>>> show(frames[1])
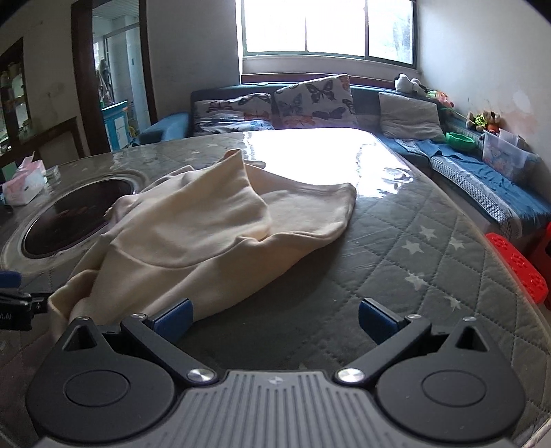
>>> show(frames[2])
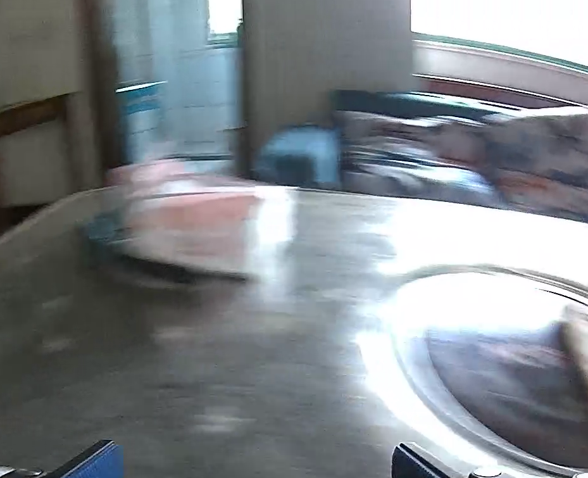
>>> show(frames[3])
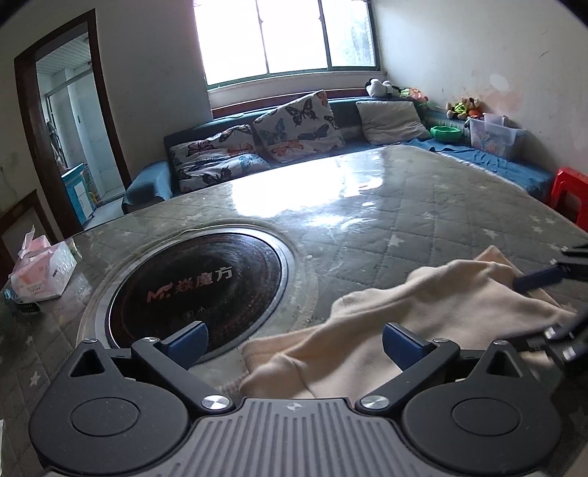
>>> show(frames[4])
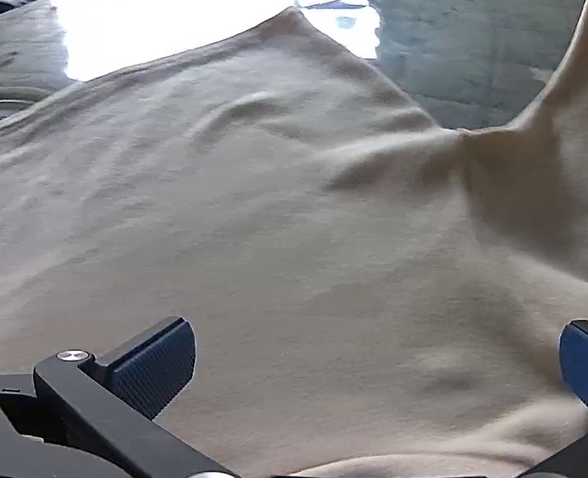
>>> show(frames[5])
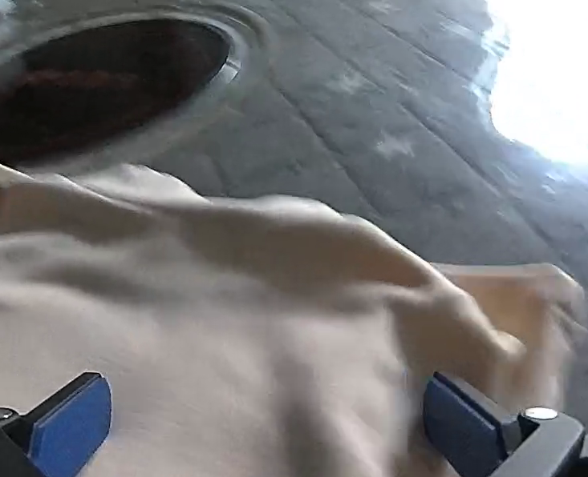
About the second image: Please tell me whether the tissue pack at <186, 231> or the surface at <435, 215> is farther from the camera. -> That's the surface at <435, 215>.
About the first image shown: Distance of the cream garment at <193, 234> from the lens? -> Its depth is about 213 mm.
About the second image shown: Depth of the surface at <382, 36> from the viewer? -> It's roughly 1965 mm from the lens.
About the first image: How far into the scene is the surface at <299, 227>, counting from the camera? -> Depth: 262 mm.
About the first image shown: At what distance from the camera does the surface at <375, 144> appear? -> Roughly 503 mm from the viewpoint.
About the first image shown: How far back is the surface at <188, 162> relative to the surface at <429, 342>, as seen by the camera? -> The surface at <188, 162> is farther by 372 mm.
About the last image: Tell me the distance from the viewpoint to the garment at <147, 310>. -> That's 174 mm.
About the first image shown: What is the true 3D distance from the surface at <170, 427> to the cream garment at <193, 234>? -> Estimated: 185 mm.
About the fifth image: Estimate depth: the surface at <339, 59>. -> Roughly 371 mm.
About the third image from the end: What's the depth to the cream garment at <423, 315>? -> Estimated at 200 mm.
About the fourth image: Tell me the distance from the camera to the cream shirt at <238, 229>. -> 223 mm.
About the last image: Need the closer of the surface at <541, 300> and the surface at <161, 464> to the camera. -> the surface at <161, 464>
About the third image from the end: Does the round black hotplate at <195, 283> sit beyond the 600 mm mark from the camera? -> Nope
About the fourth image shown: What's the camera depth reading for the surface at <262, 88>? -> 303 mm from the camera.
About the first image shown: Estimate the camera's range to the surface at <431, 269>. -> Roughly 208 mm from the viewpoint.
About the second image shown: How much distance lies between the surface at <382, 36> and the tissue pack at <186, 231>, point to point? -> Straight line: 1884 mm.
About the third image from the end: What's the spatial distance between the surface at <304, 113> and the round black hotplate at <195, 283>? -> Roughly 1856 mm.
